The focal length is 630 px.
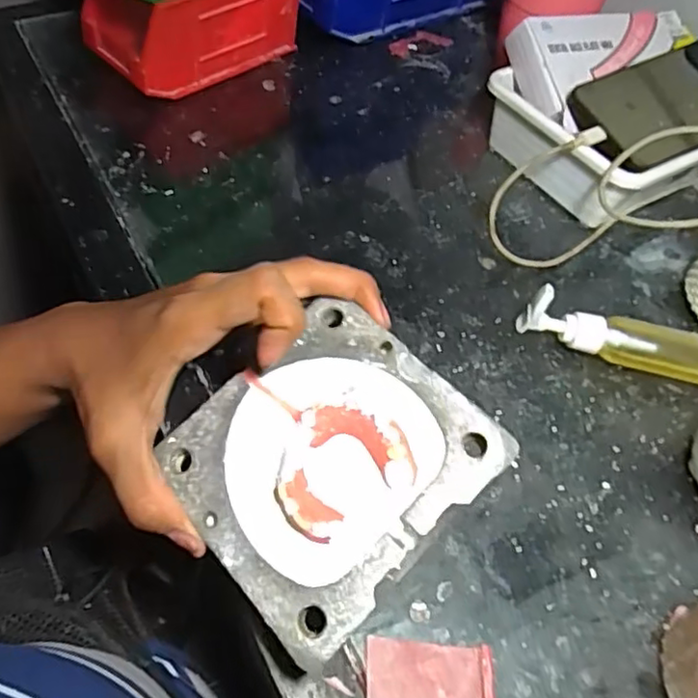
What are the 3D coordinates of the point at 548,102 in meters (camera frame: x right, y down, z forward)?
(0.139, -0.180, 0.449)

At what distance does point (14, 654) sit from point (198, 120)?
0.383 m

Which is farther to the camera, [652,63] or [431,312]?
[652,63]

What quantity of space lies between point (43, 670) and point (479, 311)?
31.7cm

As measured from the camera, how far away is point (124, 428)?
279 mm

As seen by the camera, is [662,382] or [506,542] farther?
[662,382]

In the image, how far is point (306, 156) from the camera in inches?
18.88

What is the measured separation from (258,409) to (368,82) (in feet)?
1.190

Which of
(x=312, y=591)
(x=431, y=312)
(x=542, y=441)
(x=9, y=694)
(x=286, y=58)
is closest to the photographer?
(x=312, y=591)

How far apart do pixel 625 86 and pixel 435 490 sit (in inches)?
13.34

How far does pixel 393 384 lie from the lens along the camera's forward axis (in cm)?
30.3

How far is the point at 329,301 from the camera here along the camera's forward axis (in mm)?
318

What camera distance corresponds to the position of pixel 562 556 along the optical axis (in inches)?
13.42

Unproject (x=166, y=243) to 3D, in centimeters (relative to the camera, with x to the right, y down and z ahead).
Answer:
(-12.8, -7.5, 41.2)

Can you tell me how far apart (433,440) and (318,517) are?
0.201 feet

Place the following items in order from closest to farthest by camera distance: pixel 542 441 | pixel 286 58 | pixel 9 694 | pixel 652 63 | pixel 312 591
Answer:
pixel 312 591 < pixel 9 694 < pixel 542 441 < pixel 652 63 < pixel 286 58

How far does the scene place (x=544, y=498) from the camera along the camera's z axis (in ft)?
1.165

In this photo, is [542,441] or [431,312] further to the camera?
[431,312]

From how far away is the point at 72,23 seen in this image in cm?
51.2

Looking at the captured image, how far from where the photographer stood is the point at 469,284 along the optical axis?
0.431 metres

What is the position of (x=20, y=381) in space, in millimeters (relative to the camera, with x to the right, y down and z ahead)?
(-177, 15, 319)

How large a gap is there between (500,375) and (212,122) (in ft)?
0.976

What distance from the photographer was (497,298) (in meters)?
0.429
